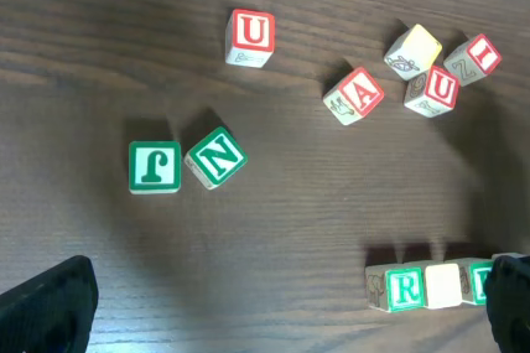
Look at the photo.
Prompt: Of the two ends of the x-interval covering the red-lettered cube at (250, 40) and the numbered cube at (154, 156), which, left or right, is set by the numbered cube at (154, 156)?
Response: left

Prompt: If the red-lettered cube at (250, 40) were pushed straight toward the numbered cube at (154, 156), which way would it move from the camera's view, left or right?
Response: left

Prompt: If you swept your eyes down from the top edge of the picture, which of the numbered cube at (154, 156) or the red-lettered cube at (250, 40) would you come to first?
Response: the red-lettered cube

